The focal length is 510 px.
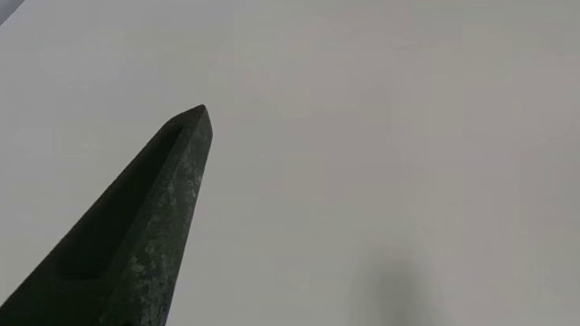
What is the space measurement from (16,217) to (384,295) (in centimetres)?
16.8

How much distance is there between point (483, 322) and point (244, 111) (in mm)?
162

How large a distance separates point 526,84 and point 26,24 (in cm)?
33.3

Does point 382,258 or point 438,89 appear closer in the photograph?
point 382,258

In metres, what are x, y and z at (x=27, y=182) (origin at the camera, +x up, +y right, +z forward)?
(-0.009, -0.123, 0.262)

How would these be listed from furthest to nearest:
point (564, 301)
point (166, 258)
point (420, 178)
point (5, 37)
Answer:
point (5, 37) → point (420, 178) → point (564, 301) → point (166, 258)

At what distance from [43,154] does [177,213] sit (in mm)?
202

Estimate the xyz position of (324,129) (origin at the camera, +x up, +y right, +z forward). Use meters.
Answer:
(0.017, 0.018, 0.263)

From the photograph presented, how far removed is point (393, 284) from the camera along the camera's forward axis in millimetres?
196

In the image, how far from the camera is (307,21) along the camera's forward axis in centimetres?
34.0

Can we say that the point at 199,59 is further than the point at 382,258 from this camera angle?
Yes

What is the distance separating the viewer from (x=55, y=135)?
0.285m

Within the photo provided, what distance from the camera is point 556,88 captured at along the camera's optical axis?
0.866 ft

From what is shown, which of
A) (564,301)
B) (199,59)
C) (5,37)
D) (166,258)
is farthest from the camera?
(5,37)

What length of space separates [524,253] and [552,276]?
0.013m

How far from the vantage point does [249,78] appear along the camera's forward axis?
0.301 metres

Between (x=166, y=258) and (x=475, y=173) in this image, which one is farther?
(x=475, y=173)

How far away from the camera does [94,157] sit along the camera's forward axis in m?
0.269

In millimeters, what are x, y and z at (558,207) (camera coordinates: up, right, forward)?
(-20, 117, 210)

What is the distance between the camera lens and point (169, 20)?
0.359 meters

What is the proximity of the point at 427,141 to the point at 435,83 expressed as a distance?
1.88 inches

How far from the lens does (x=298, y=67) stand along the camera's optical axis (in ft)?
0.997

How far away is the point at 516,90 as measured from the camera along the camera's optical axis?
267mm
